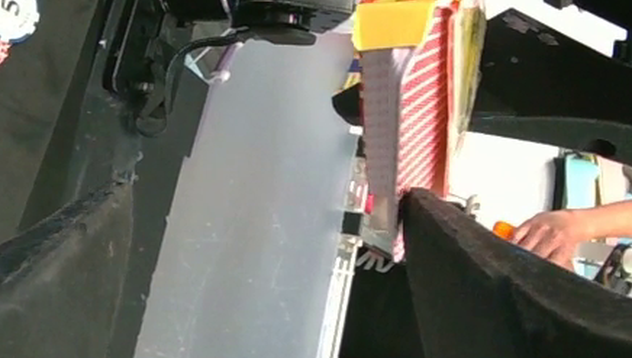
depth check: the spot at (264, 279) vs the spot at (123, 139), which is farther the spot at (264, 279)
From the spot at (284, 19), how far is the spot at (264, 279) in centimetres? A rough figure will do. roughly 34 centimetres
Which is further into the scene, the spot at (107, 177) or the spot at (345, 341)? the spot at (345, 341)
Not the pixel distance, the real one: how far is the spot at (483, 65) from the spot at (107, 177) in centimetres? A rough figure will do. roughly 29 centimetres
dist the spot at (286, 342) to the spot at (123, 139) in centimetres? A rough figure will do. roughly 37 centimetres
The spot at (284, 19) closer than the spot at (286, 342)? yes
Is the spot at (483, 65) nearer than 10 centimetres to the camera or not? no
